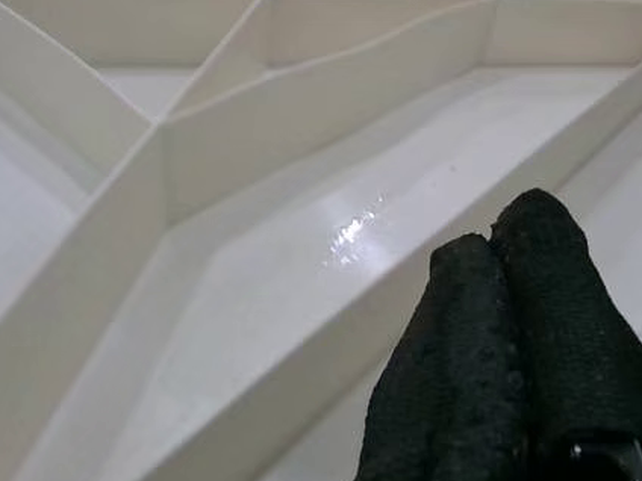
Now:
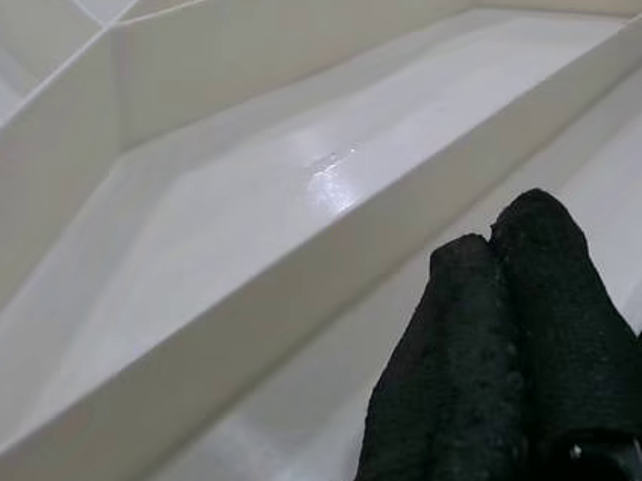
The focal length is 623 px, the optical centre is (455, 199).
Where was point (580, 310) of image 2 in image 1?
on the gripper
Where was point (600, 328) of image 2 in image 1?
on the gripper
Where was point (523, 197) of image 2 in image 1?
on the gripper
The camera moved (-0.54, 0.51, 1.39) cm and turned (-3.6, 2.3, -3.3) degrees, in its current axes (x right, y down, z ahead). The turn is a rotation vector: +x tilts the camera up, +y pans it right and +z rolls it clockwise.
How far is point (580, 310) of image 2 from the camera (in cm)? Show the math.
In image 1: it moves with the camera, so can't triangulate
Estimated depth ≈ 6.6 cm
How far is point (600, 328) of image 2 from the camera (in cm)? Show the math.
In image 1: it moves with the camera, so can't triangulate
Estimated depth ≈ 6.4 cm
